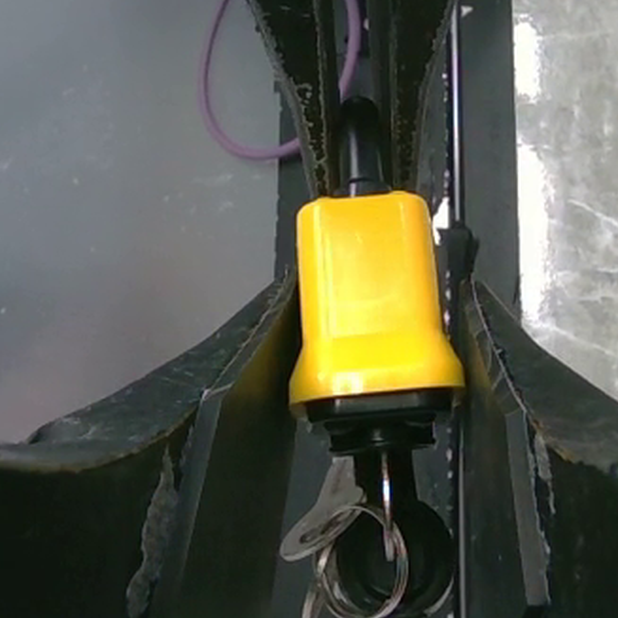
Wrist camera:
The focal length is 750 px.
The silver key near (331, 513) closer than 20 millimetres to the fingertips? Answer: nope
